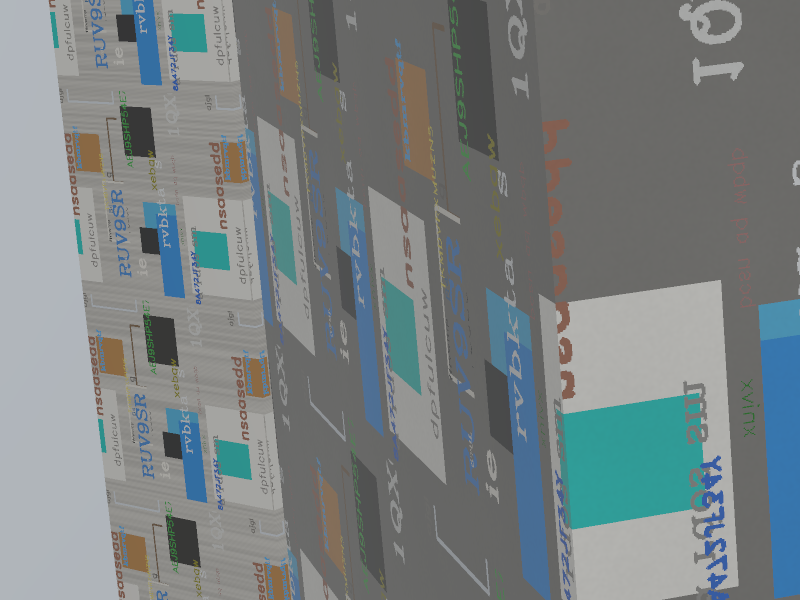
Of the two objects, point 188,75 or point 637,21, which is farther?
point 188,75

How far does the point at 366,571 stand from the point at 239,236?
0.456 feet

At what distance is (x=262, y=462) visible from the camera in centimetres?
58.6

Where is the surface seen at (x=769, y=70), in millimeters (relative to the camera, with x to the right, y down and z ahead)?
(48, -30, 318)

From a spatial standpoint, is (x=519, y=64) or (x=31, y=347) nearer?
(x=519, y=64)

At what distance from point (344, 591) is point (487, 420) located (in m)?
0.129

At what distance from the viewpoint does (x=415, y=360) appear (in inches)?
15.55

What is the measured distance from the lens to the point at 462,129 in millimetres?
348

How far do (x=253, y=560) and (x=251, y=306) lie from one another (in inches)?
2.54

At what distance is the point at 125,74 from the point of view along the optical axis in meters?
0.587

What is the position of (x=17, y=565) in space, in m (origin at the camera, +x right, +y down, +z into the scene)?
(-0.162, 0.112, 1.042)

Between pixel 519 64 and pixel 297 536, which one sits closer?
pixel 519 64

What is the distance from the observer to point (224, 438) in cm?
59.3

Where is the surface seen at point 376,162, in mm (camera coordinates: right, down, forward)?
(-4, -22, 402)

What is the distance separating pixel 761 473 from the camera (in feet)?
1.080

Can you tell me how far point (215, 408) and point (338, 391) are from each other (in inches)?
5.52

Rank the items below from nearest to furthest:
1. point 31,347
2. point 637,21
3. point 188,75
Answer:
1. point 637,21
2. point 188,75
3. point 31,347

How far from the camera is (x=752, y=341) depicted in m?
0.325

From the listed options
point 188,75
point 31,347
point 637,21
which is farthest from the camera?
point 31,347

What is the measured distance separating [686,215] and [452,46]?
4.8cm

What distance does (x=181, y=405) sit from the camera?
601mm

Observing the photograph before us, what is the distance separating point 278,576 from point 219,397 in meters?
0.045

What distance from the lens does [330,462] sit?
18.65 inches
